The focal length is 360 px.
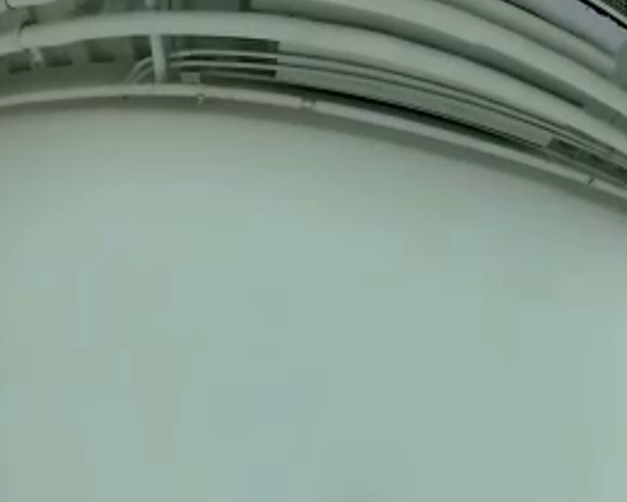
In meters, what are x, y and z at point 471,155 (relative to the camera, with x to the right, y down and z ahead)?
(0.670, -0.454, 1.579)

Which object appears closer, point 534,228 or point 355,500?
point 355,500

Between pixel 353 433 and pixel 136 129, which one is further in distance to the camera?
pixel 136 129

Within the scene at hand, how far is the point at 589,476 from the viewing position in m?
0.777

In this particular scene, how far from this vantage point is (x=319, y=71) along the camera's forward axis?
5.088 feet

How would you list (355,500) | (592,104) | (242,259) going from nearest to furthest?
(355,500)
(242,259)
(592,104)

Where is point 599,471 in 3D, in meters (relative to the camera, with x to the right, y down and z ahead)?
(0.921, 0.661, 0.786)

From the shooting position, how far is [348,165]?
1.433 metres

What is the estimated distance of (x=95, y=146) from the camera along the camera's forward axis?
4.687ft

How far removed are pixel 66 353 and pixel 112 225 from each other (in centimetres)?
43.1

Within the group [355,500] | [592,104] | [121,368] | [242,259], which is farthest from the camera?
[592,104]

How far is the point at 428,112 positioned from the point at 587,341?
1.191m

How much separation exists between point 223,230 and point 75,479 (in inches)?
32.00

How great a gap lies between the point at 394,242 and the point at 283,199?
39.8 centimetres

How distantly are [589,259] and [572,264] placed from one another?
127 mm

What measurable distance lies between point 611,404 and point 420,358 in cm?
77.3

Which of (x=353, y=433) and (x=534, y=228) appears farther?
(x=534, y=228)

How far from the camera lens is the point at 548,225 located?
139.7 centimetres

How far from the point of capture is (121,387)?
0.900 meters

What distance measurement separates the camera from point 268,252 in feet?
3.832

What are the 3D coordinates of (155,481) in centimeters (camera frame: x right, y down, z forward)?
(-41.7, 52.1, 76.4)

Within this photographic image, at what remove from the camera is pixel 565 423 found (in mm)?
886

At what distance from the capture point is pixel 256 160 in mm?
1405
